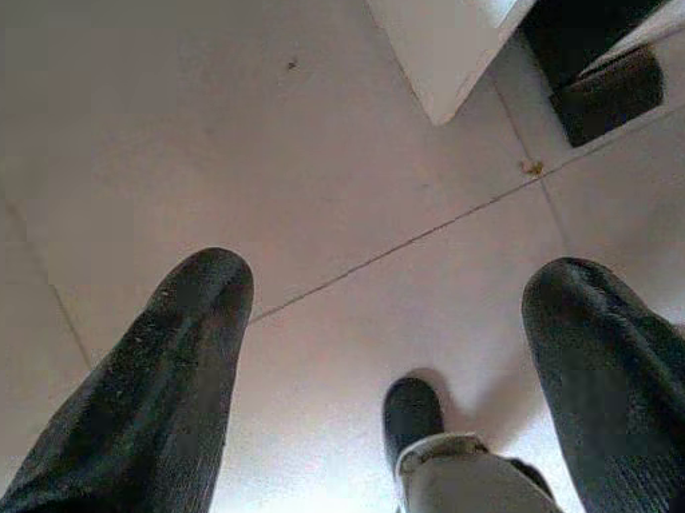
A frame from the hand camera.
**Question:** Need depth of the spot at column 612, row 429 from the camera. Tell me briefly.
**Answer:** It's about 7.3 cm away.

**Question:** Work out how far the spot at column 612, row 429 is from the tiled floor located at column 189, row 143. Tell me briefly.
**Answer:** Roughly 61.8 cm in a straight line.

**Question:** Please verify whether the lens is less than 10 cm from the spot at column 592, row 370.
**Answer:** Yes.

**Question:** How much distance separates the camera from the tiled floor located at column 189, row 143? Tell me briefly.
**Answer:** Somewhere near 63.2 cm.

